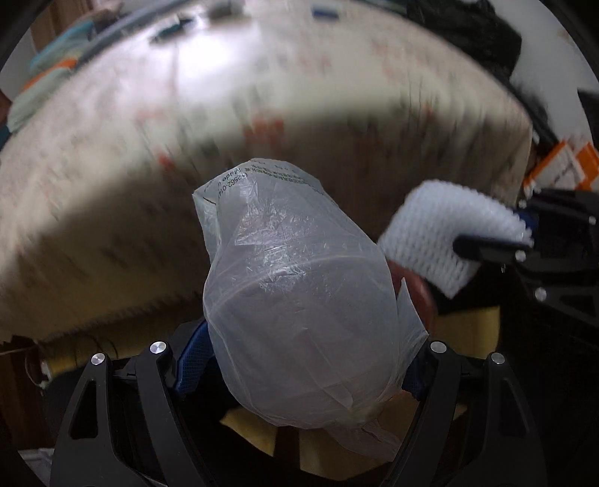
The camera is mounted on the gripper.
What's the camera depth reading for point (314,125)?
0.146 meters
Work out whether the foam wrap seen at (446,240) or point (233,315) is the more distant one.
the foam wrap seen at (446,240)
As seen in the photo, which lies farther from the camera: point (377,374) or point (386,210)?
point (386,210)
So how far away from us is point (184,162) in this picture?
0.135 meters
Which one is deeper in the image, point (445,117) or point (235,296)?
point (445,117)
